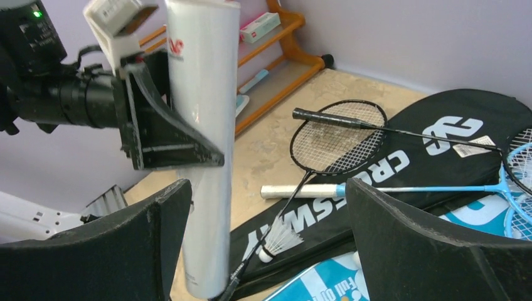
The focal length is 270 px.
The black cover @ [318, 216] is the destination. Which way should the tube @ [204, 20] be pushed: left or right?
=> Right.
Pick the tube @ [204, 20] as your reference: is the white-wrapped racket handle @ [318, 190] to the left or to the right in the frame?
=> Right.
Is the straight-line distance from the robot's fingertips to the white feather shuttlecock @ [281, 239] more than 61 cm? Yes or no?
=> No.
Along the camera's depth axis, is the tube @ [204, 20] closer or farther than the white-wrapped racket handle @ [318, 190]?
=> Closer.
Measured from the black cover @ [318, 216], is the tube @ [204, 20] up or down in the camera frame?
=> Up.
